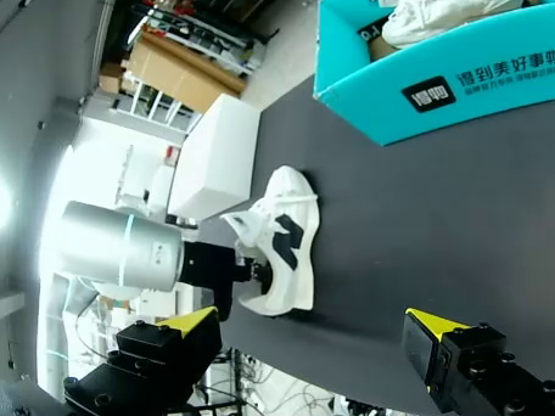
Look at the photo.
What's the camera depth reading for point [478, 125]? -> approximately 25.7cm
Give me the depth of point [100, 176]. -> approximately 391.7cm
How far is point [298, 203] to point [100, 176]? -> approximately 483.3cm
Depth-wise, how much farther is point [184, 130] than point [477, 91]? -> approximately 470.6cm
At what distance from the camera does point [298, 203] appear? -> approximately 46.5cm
